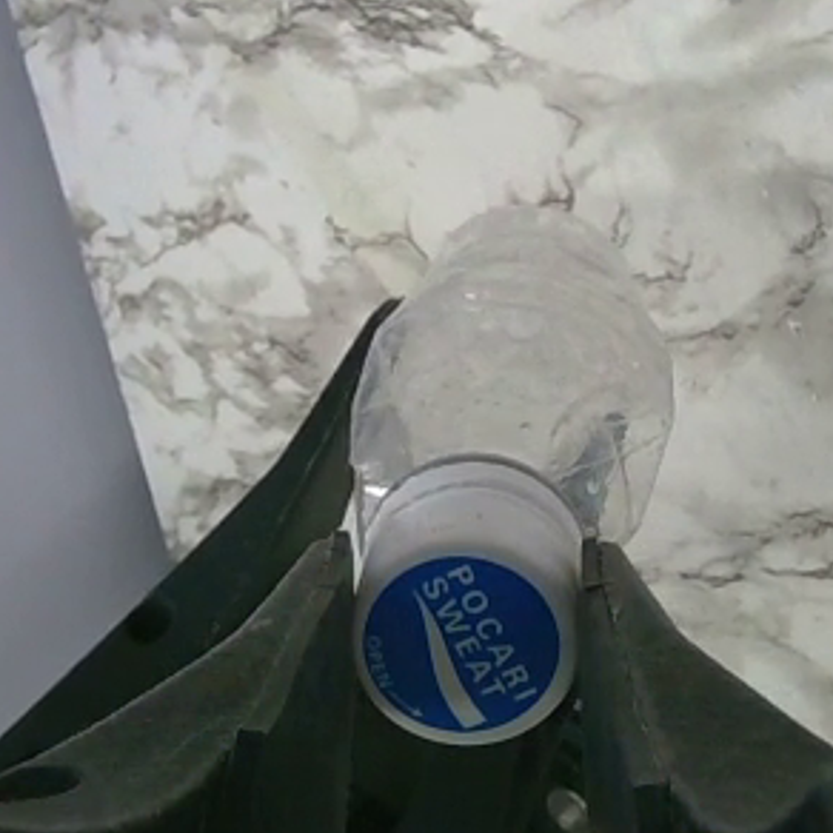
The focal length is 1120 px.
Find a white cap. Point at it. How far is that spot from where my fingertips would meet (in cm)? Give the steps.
Where the fingertips would meet: pixel (481, 574), depth ≈ 14.9 cm
White cap: pixel (463, 646), depth ≈ 13.5 cm
Forward = object depth - fingertip depth = 13.5 - 14.9 = -1.4 cm
Right of the fingertips ≈ -0.2 cm
Down from the fingertips ≈ 0.7 cm
Straight-line distance = sqrt(forward^2 + right^2 + down^2) = sqrt((-1.4)^2 + (-0.2)^2 + 0.7^2) = 1.6 cm
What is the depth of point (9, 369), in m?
0.704
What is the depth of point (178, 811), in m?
0.071
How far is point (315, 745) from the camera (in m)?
0.112
